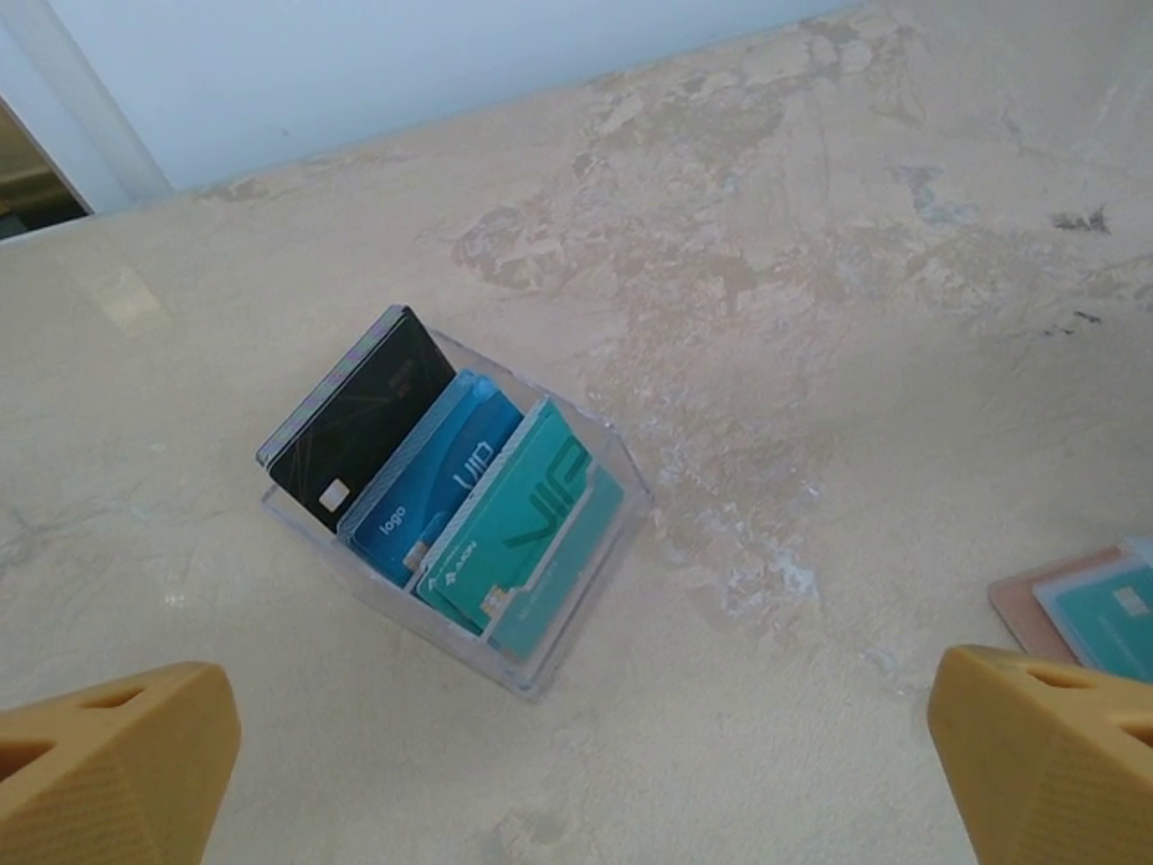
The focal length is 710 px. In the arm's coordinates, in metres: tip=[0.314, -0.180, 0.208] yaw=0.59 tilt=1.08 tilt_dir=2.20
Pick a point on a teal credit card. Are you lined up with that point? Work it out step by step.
Teal credit card: pixel (514, 550)
Where the gripper would land if lowered straight down: (610, 839)
Gap right in the picture ≈ -0.035 m
Gap up in the picture ≈ 0.095 m
Picture right, in the arm's axes = (cos(yaw), sin(yaw)) = (cos(0.59), sin(0.59)) = (0.831, 0.556)
Picture up, in the arm's axes = (-sin(yaw), cos(yaw)) = (-0.556, 0.831)
Move = gap right × picture right + gap up × picture up = -0.035 × (0.831, 0.556) + 0.095 × (-0.556, 0.831) = (-0.082, 0.059) m
Target = tip + move = (0.314, -0.180) + (-0.082, 0.059) = (0.232, -0.121) m
Distance to move = √((-0.082)² + 0.059²) = 0.101 m
Lined up (within 0.02 m)? 0.101 ≥ 0.02, so no
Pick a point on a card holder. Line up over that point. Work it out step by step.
Card holder: pixel (526, 638)
Where the gripper would land if lowered straight down: (610, 839)
Gap right in the picture ≈ -0.031 m
Gap up in the picture ≈ 0.068 m
Picture right, in the arm's axes = (cos(yaw), sin(yaw)) = (cos(0.59), sin(0.59)) = (0.831, 0.556)
Picture up, in the arm's axes = (-sin(yaw), cos(yaw)) = (-0.556, 0.831)
Move = gap right × picture right + gap up × picture up = -0.031 × (0.831, 0.556) + 0.068 × (-0.556, 0.831) = (-0.064, 0.039) m
Target = tip + move = (0.314, -0.180) + (-0.064, 0.039) = (0.250, -0.141) m
Distance to move = √((-0.064)² + 0.039²) = 0.075 m
Lined up already (within 0.02 m)? 0.075 ≥ 0.02, so no
